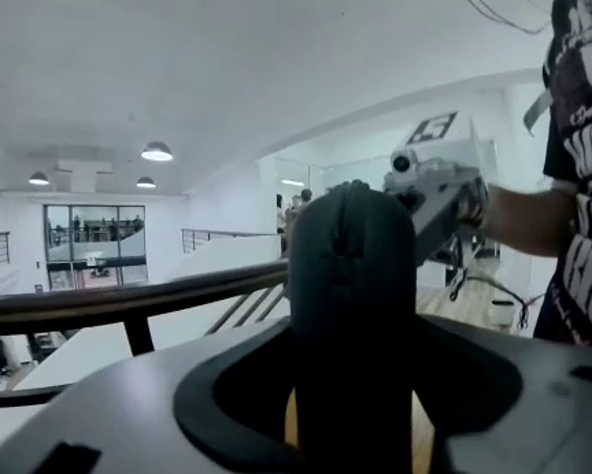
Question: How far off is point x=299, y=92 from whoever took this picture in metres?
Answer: Roughly 2.21 m.

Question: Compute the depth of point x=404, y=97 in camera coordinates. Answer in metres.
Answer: Roughly 1.38 m.

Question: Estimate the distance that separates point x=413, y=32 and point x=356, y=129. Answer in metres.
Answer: Roughly 2.29 m.

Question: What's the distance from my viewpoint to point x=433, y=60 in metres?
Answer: Roughly 1.08 m.

